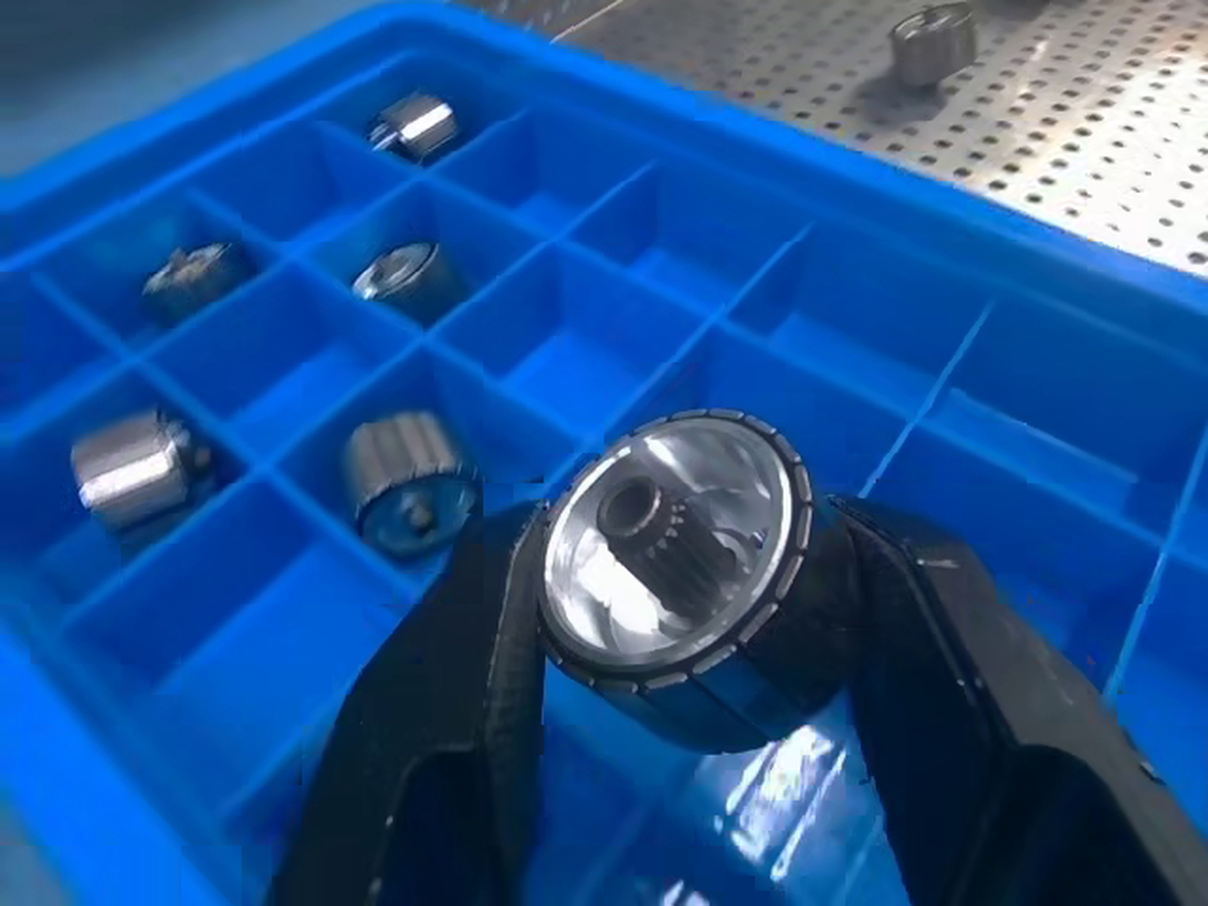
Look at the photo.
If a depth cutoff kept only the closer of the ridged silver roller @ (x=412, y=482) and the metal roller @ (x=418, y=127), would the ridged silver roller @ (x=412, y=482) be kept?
yes
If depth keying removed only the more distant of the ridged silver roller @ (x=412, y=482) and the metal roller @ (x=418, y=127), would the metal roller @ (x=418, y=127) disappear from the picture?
yes
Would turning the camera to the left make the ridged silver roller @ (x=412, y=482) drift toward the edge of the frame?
no
